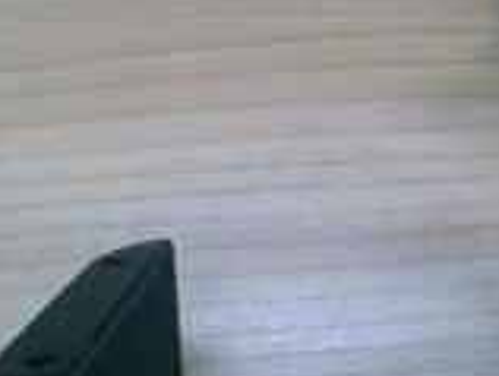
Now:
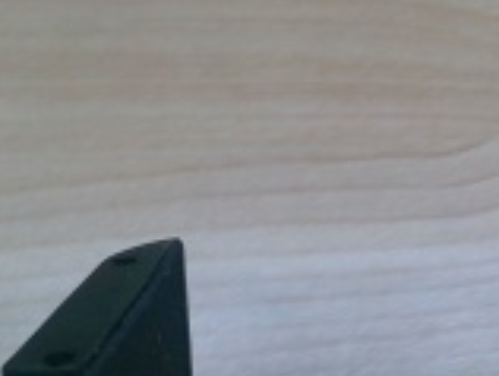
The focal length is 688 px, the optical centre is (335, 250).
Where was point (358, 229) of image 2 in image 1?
[493, 107]
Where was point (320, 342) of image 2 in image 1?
[457, 231]
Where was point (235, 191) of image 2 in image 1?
[347, 63]
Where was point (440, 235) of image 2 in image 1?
out of view
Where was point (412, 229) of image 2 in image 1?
out of view
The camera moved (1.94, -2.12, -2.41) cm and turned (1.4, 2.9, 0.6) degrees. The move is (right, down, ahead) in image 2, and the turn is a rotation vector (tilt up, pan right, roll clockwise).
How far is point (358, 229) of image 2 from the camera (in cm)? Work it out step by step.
Same point in image 1: (493, 107)
Lens distortion: small
Without the rotation = (493, 107) rotated by (-1.4, -2.9, -0.6) degrees = (455, 124)
Disparity in y = 124 − 229 = -105 px
Pixels from centre = 124 − 250 = -126 px
Depth = (focal length × move down − pixels from centre × move ahead) / disparity = (688 × (-2.12) − (-126) × (-2.41)) / (-105) = (-1458.56 − 303.66) / (-105) = -1762.22 / (-105) = 16.8 cm
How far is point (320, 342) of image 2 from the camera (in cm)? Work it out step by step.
Same point in image 1: (457, 231)
Lens distortion: small
Without the rotation = (457, 231) rotated by (-1.4, -2.9, -0.6) degrees = (421, 247)
Disparity in x = 421 − 320 = 101 px
Pixels from centre = 421 − 335 = 86 px
Depth = (focal length × move right − pixels from centre × move ahead) / disparity = (688 × 1.94 − 86 × (-2.41)) / 101 = (1334.72 − (-207.26)) / 101 = 1541.98 / 101 = 15.3 cm
